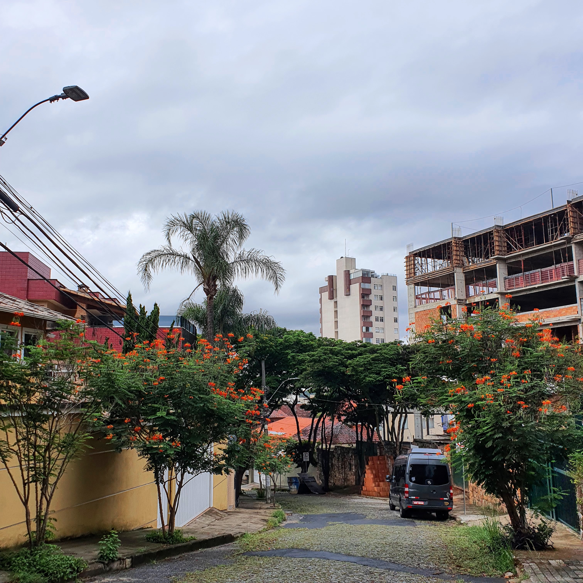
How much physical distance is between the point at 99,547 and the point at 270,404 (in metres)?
27.4

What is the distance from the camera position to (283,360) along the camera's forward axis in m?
36.3

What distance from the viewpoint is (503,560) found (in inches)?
401

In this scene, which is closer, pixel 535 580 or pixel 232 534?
pixel 535 580

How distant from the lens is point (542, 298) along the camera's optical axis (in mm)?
41875

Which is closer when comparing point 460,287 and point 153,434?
point 153,434

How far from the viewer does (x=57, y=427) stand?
33.1 ft

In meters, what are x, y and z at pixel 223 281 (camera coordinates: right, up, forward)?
(-2.81, 0.40, 24.44)

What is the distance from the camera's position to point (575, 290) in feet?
128

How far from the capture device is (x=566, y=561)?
32.7ft

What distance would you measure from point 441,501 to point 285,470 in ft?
25.4

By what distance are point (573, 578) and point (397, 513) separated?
16.3 meters

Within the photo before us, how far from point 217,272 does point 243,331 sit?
7.01 meters

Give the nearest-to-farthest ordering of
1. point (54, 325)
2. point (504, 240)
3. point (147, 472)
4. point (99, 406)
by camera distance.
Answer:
point (99, 406) → point (147, 472) → point (54, 325) → point (504, 240)

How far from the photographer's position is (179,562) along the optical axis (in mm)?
11758

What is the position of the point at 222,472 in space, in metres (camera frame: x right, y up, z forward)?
(-1.69, -4.42, 14.47)

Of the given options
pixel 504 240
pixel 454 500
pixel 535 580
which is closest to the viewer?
pixel 535 580

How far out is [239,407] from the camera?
1368 cm

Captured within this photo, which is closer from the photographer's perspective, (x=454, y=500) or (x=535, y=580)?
(x=535, y=580)

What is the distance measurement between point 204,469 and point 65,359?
5267 millimetres

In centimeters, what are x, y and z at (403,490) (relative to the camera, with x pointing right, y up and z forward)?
(405, -719, 2130)

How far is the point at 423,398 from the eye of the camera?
12.9 metres

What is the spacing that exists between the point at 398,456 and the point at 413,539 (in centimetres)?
981
